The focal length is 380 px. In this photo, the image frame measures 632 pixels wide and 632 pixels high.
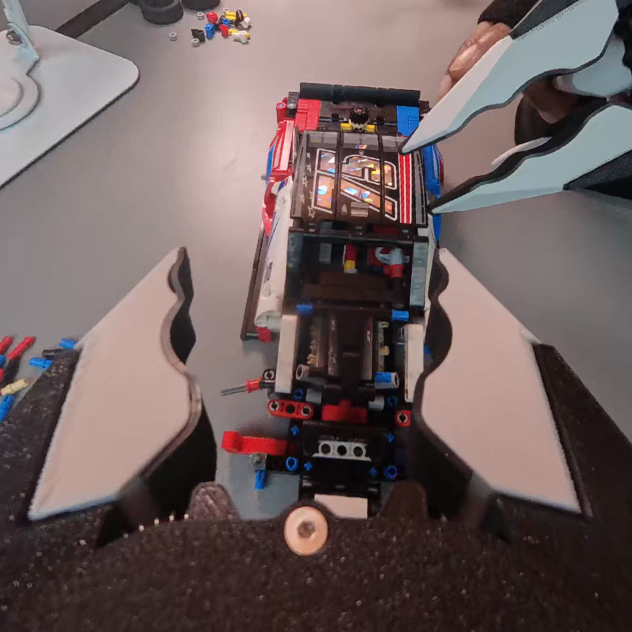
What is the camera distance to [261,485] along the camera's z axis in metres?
0.20

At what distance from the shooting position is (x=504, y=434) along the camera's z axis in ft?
0.23

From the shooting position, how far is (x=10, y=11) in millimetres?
315

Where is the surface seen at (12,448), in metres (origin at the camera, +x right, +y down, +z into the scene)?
(-0.053, 0.022, 0.069)

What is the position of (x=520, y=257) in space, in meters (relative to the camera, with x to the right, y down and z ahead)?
(0.148, -0.044, 0.269)

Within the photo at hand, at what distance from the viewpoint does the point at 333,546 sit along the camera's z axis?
54 millimetres

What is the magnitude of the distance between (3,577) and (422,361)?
0.17 meters

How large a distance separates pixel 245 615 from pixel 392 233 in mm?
172

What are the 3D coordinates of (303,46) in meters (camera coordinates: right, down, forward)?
(-0.012, -0.284, 0.374)

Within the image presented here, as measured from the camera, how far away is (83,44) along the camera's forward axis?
360mm

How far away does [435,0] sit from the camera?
1.376 feet

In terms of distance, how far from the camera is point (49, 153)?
0.30m

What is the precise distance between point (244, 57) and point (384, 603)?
44.1cm

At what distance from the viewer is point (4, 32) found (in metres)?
0.36

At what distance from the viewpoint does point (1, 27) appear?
376 mm
